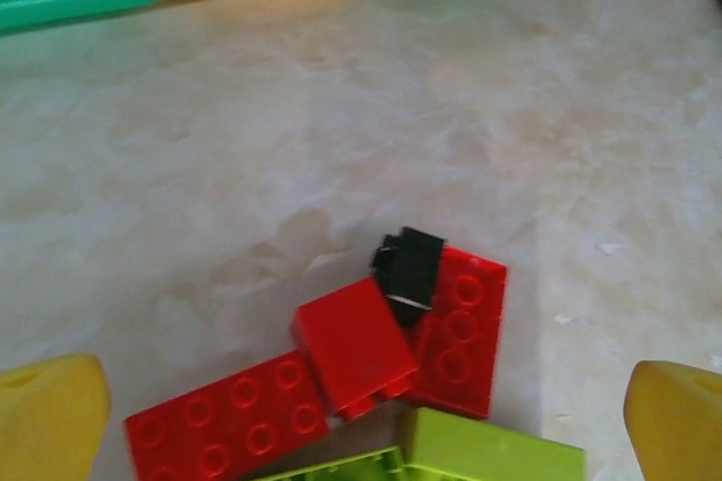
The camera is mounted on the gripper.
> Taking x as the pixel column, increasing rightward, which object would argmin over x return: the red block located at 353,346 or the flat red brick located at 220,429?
the flat red brick
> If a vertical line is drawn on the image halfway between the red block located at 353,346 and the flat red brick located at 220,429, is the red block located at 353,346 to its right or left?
right
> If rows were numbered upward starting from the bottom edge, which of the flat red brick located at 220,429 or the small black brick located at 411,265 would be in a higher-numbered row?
the small black brick
